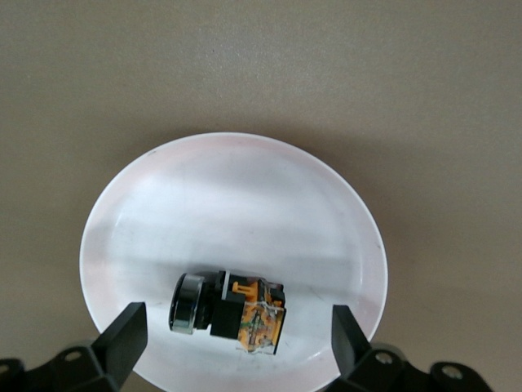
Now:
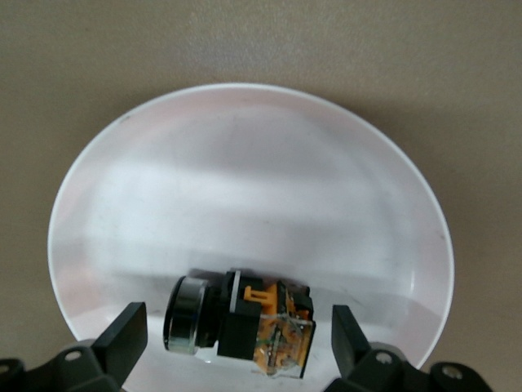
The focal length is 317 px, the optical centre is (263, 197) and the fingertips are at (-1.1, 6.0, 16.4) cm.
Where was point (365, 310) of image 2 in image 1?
[325, 303]
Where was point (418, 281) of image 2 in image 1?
[364, 281]
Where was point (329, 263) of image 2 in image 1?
[297, 265]
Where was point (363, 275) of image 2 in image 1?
[323, 275]
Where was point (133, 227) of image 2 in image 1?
[146, 233]
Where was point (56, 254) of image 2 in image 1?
[86, 252]
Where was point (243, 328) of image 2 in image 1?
[231, 313]
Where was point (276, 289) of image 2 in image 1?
[257, 285]
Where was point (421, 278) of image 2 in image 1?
[366, 278]
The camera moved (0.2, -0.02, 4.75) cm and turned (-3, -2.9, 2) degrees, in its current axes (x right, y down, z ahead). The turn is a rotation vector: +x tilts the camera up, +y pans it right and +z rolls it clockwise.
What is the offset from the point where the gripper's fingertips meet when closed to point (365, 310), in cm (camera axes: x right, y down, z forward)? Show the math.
Match in image 1: (325, 303)
Lens distortion: small
Corrected for the turn = (325, 303) rotated by (3, 2.9, -2) degrees = (344, 283)
Disparity in y = 283 - 310 = -27 px
Pixels from centre = 283 - 197 = 86 px
Depth = (focal length · move down - pixels from centre · move ahead) / disparity = (317 · (-0.02) - 86 · 4.75) / (-27) = (-6.34 - 408.5) / (-27) = -414.84 / (-27) = 15.4 cm
Right of the camera = (x - centre x) · depth / focal length = (365 - 263) · 15.4 / 317 = 5.0 cm
Down from the camera = (y - centre y) · depth / focal length = (310 - 197) · 15.4 / 317 = 5.5 cm
Offset = (right, down, depth) - fingertips = (5.0, 5.5, 15.4) - (-1.1, 6.0, 16.4) = (6.1, -0.5, -1.0) cm
Would the fingertips close on that exact spot? no
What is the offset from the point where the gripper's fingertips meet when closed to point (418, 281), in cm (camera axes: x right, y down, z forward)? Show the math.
Match in image 1: (364, 281)
Lens distortion: small
Corrected for the turn = (364, 281) rotated by (3, 2.9, -2) degrees = (383, 261)
Disparity in x = 383 - 418 = -35 px
Pixels from centre = 383 - 263 = 120 px
Depth = (focal length · move right - pixels from centre · move ahead) / disparity = (317 · 0.2 - 120 · 4.75) / (-35) = (63.4 - 570) / (-35) = -506.6 / (-35) = 14.5 cm
Right of the camera = (x - centre x) · depth / focal length = (418 - 263) · 14.5 / 317 = 7.1 cm
Down from the camera = (y - centre y) · depth / focal length = (281 - 197) · 14.5 / 317 = 3.8 cm
Offset = (right, down, depth) - fingertips = (7.1, 3.8, 14.5) - (-1.1, 6.0, 16.4) = (8.2, -2.2, -1.9) cm
Would the fingertips close on that exact spot? no
